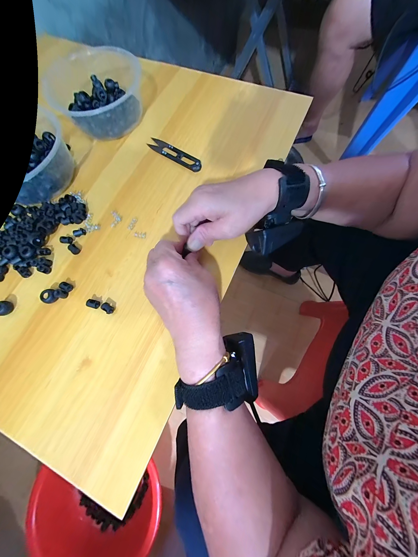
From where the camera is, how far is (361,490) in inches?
4.40

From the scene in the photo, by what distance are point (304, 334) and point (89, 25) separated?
3.281 feet

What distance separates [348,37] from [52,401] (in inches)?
36.35

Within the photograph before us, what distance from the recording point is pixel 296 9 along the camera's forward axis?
0.733 meters

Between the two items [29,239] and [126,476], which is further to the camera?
[29,239]

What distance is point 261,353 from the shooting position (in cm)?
67.3

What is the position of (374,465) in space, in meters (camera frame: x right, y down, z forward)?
(0.100, 0.113, 0.117)

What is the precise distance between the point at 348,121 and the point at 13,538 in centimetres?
219.7

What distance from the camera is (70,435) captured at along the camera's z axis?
19.8 centimetres

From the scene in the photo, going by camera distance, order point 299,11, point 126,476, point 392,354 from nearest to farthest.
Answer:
point 392,354 < point 126,476 < point 299,11

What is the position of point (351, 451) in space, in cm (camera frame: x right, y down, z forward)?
(10.0, 12.2, 13.7)

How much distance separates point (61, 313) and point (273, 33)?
3.849 feet

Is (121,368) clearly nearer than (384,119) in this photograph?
Yes

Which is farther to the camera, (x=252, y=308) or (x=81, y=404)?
(x=252, y=308)

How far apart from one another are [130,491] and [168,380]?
96 mm

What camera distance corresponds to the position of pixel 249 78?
98.8cm

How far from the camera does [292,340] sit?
2.211 feet

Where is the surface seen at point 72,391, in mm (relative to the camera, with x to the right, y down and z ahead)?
(-148, 123, 211)

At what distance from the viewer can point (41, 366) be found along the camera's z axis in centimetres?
22.1

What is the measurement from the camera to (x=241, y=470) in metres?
0.150

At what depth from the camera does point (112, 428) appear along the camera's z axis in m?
0.195

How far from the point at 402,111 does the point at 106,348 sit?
102.0 cm

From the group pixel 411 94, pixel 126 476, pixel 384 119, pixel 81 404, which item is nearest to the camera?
pixel 126 476
